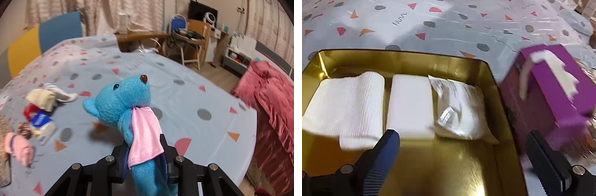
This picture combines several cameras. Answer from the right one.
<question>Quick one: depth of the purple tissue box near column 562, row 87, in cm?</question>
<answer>15.2</answer>
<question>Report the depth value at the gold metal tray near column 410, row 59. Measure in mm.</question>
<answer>268</answer>
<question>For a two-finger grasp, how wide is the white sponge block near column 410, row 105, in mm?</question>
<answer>59</answer>
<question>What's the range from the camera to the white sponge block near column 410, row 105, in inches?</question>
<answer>8.9</answer>
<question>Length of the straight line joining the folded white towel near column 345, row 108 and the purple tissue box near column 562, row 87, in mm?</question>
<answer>259</answer>
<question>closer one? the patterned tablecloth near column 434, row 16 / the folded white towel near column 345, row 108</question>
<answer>folded white towel</answer>
